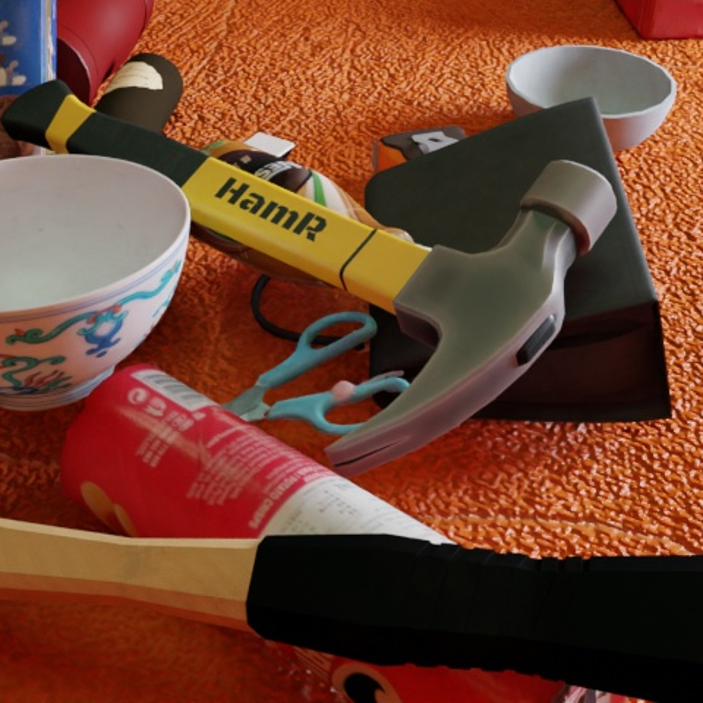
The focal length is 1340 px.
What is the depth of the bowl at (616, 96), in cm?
86.8
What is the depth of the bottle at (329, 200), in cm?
68.1
